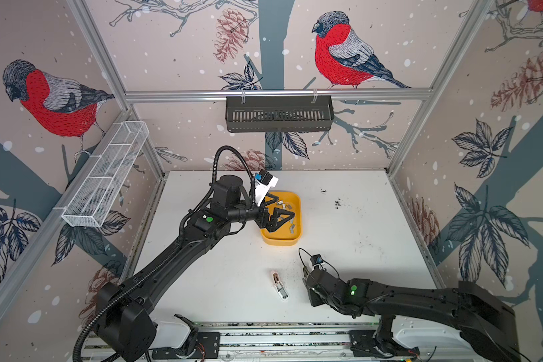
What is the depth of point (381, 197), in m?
1.132
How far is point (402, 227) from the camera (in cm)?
102.9
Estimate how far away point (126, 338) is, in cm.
40.2
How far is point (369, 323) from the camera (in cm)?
80.4
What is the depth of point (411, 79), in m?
0.913
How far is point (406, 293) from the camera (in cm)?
52.8
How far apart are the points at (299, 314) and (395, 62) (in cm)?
95.3
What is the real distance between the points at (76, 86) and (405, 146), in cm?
130.5
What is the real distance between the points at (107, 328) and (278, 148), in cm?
94.4
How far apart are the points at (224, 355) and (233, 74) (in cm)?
95.8
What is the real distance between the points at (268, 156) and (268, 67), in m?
0.428
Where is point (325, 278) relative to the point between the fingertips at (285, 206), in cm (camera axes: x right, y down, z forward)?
10.0, 18.8, -7.1
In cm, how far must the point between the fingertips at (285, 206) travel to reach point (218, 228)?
23.8
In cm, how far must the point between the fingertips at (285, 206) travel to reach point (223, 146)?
26.1
